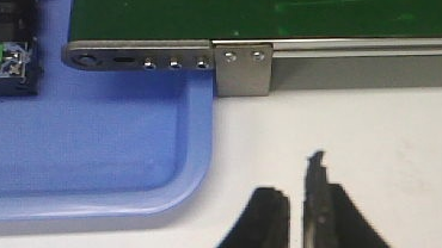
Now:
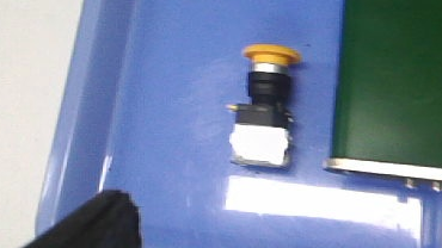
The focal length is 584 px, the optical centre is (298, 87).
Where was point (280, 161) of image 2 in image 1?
[21, 76]
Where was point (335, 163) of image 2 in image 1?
[74, 46]
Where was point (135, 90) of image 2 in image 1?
out of view
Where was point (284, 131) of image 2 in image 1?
[27, 46]
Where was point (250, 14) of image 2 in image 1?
out of view
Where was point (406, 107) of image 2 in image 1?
out of view
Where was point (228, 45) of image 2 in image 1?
out of view
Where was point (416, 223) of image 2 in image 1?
[173, 127]
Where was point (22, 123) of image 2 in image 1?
out of view
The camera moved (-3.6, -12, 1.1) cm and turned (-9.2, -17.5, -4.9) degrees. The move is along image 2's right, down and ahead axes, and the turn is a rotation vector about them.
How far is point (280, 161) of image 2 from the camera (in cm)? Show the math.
Same point in image 1: (21, 76)
Lens distortion: small
Without the rotation = (21, 76) rotated by (9.2, 17.5, 4.9) degrees = (220, -29)
Shift in y = -29 - 161 = -190 px
Pixels from centre = -29 - 87 = -116 px
Depth = (focal length · move down - pixels from centre · move ahead) / shift = (584 · (-12) - (-116) · 1.1) / (-190) = (-7008 - (-127.6)) / (-190) = -6880.4 / (-190) = 36.2 cm
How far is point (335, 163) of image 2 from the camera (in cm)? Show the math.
Same point in image 1: (74, 46)
Lens distortion: small
Without the rotation = (74, 46) rotated by (9.2, 17.5, 4.9) degrees = (267, -56)
Shift in y = -56 - 163 = -219 px
Pixels from centre = -56 - 87 = -143 px
Depth = (focal length · move down - pixels from centre · move ahead) / shift = (584 · (-12) - (-143) · 1.1) / (-219) = (-7008 - (-157.3)) / (-219) = -6850.7 / (-219) = 31.3 cm
